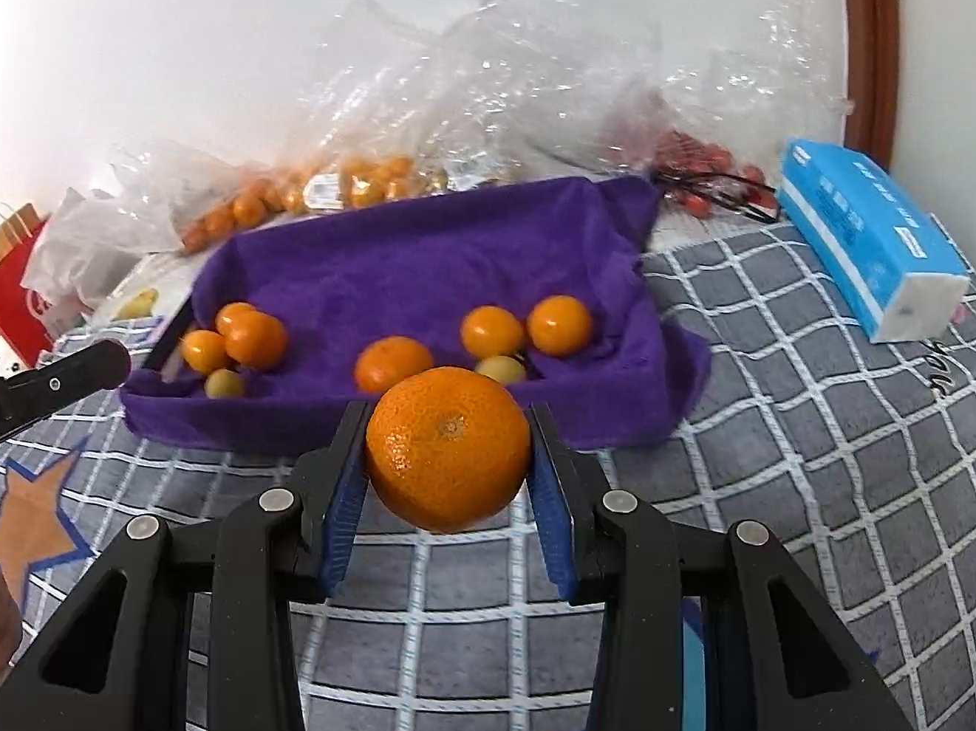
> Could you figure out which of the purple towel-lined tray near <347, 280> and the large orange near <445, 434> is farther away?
the purple towel-lined tray
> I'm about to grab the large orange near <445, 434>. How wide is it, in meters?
0.038 meters
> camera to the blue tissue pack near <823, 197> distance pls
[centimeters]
22.0 centimeters
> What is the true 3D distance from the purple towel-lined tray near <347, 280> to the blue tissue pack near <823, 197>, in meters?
0.357 meters
